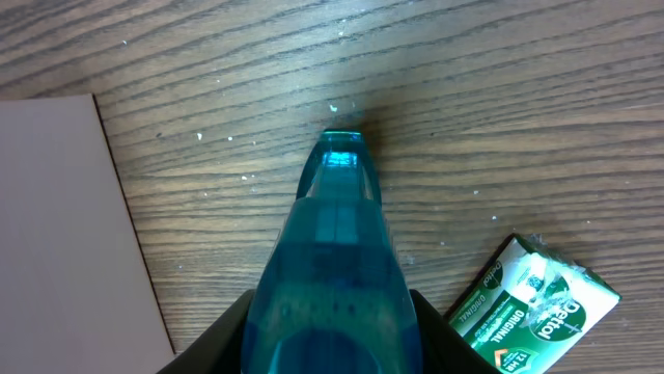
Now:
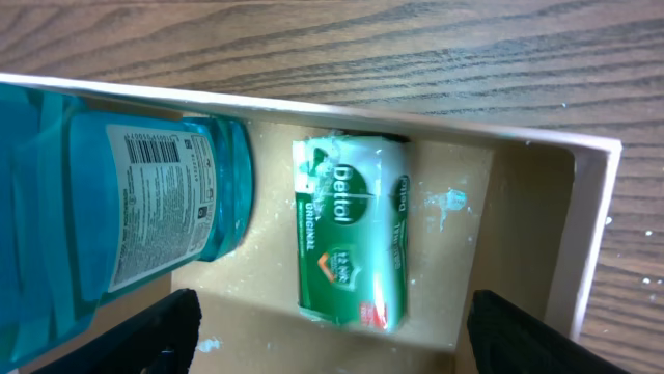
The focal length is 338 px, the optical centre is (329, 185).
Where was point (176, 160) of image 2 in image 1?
out of view
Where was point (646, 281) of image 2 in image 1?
[247, 180]
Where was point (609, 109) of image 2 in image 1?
[163, 39]
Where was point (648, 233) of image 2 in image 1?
[234, 141]
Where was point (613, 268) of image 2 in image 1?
[223, 177]
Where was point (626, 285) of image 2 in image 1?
[236, 188]
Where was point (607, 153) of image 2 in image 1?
out of view
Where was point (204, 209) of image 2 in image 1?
out of view
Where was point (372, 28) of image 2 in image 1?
out of view
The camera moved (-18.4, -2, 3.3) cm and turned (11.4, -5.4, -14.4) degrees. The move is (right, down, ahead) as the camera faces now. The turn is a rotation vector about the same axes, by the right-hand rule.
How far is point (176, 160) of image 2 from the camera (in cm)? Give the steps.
Same point in image 1: out of view, so can't triangulate
Depth ≈ 13.5 cm
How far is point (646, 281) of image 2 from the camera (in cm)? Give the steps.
Same point in image 1: (247, 180)
Lens distortion: small
Without the rotation = (247, 180) rotated by (-11.4, 5.4, 14.4) degrees = (274, 230)
Disparity in x = 274 - 646 = -372 px
Pixels from centre = 274 - 329 = -55 px
Depth = (focal length * move right - pixels from centre * move ahead) / disparity = (338 * (-18.4) - (-55) * 3.3) / (-372) = (-6219.2 - (-181.5)) / (-372) = -6037.7 / (-372) = 16.2 cm
